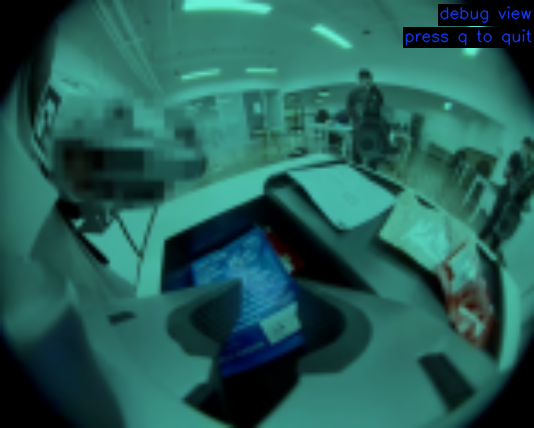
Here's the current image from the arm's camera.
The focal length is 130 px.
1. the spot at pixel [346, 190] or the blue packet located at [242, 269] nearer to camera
the spot at pixel [346, 190]
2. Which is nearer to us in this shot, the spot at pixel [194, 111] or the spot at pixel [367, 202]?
the spot at pixel [367, 202]
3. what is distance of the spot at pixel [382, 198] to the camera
98 millimeters
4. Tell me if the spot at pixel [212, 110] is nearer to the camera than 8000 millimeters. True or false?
true
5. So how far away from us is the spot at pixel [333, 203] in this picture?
95 millimeters
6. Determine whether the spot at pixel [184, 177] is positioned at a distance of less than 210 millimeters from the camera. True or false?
true
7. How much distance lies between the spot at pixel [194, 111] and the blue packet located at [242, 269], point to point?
5424 millimeters
